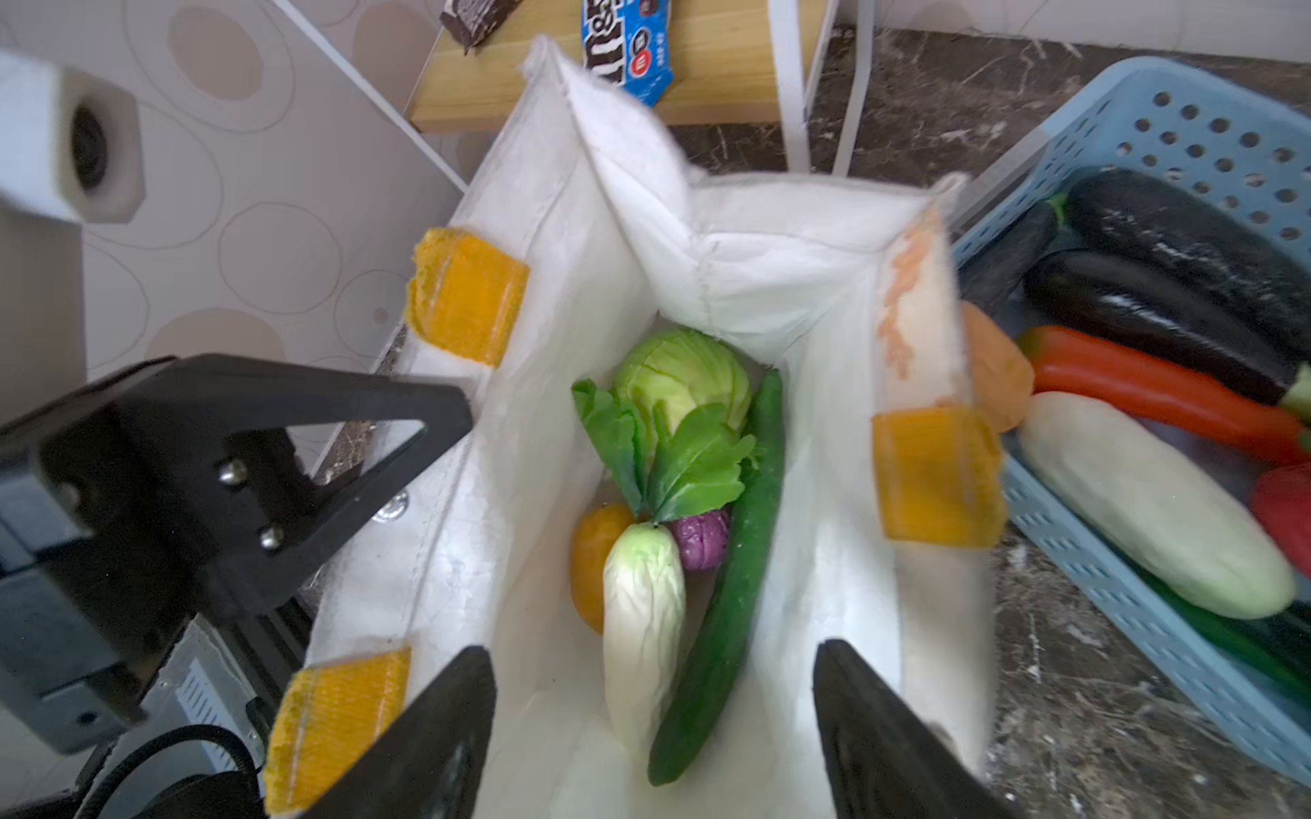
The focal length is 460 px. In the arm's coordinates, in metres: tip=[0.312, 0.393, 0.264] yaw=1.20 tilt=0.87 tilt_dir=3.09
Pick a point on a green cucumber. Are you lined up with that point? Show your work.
Green cucumber: pixel (707, 678)
Going straight down, the gripper lands at: (764, 615)
Error right in the picture ≈ -0.032 m
Error up in the picture ≈ -0.030 m
Picture right, in the arm's axes = (cos(yaw), sin(yaw)) = (cos(1.20), sin(1.20)) = (0.362, 0.932)
Picture up, in the arm's axes = (-sin(yaw), cos(yaw)) = (-0.932, 0.362)
Move = error right · picture right + error up · picture up = -0.032 · (0.362, 0.932) + (-0.030) · (-0.932, 0.362) = (0.016, -0.041) m
Goal = tip + move = (0.312, 0.393) + (0.016, -0.041) = (0.328, 0.352) m
Length of the move = √(0.016² + (-0.041)²) = 0.044 m
Lined up (within 0.02 m)? 0.044 ≥ 0.02, so no
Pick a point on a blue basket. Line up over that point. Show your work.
Blue basket: pixel (1163, 121)
Going straight down, the gripper lands at: (764, 615)
Error right in the picture ≈ 0.248 m
Error up in the picture ≈ 0.249 m
Picture right, in the arm's axes = (cos(yaw), sin(yaw)) = (cos(1.20), sin(1.20)) = (0.362, 0.932)
Picture up, in the arm's axes = (-sin(yaw), cos(yaw)) = (-0.932, 0.362)
Move = error right · picture right + error up · picture up = 0.248 · (0.362, 0.932) + 0.249 · (-0.932, 0.362) = (-0.142, 0.321) m
Goal = tip + move = (0.312, 0.393) + (-0.142, 0.321) = (0.170, 0.714) m
Length of the move = √((-0.142)² + 0.321²) = 0.351 m
Lined up before the move (within 0.02 m)? 0.351 ≥ 0.02, so no
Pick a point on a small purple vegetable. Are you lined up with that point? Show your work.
Small purple vegetable: pixel (698, 533)
Going straight down, the gripper lands at: (764, 615)
Error right in the picture ≈ -0.035 m
Error up in the picture ≈ 0.042 m
Picture right, in the arm's axes = (cos(yaw), sin(yaw)) = (cos(1.20), sin(1.20)) = (0.362, 0.932)
Picture up, in the arm's axes = (-sin(yaw), cos(yaw)) = (-0.932, 0.362)
Move = error right · picture right + error up · picture up = -0.035 · (0.362, 0.932) + 0.042 · (-0.932, 0.362) = (-0.052, -0.017) m
Goal = tip + move = (0.312, 0.393) + (-0.052, -0.017) = (0.260, 0.376) m
Length of the move = √((-0.052)² + (-0.017)²) = 0.055 m
Lined up (within 0.02 m)? 0.055 ≥ 0.02, so no
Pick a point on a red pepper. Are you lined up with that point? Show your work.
Red pepper: pixel (1149, 388)
Going straight down, the gripper lands at: (764, 615)
Error right in the picture ≈ 0.219 m
Error up in the picture ≈ 0.111 m
Picture right, in the arm's axes = (cos(yaw), sin(yaw)) = (cos(1.20), sin(1.20)) = (0.362, 0.932)
Picture up, in the arm's axes = (-sin(yaw), cos(yaw)) = (-0.932, 0.362)
Move = error right · picture right + error up · picture up = 0.219 · (0.362, 0.932) + 0.111 · (-0.932, 0.362) = (-0.024, 0.244) m
Goal = tip + move = (0.312, 0.393) + (-0.024, 0.244) = (0.288, 0.637) m
Length of the move = √((-0.024)² + 0.244²) = 0.245 m
Lined up (within 0.02 m)? 0.245 ≥ 0.02, so no
